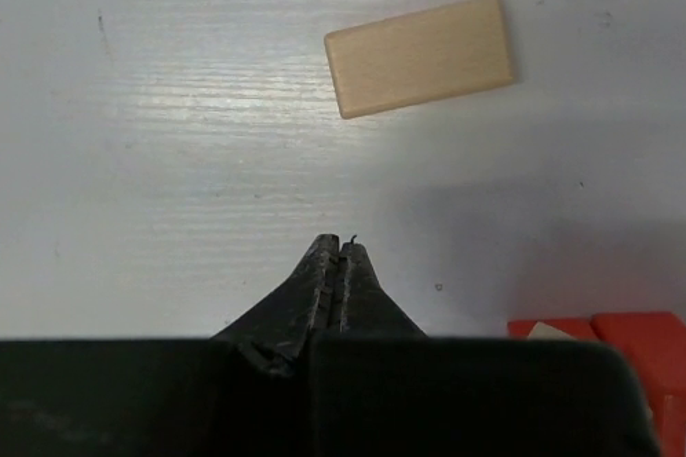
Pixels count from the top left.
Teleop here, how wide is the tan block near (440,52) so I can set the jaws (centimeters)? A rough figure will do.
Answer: 3 centimeters
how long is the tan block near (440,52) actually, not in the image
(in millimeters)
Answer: 57 millimeters
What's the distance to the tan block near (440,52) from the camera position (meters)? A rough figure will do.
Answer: 0.18 meters
